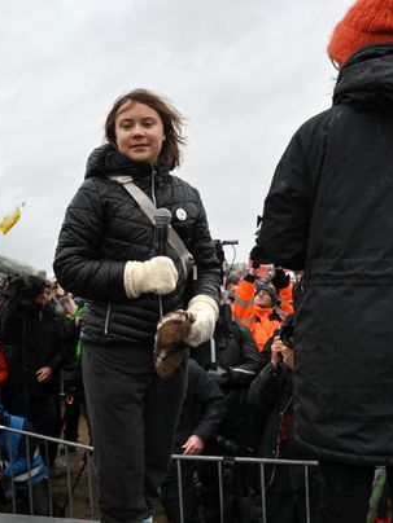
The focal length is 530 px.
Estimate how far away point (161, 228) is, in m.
1.98
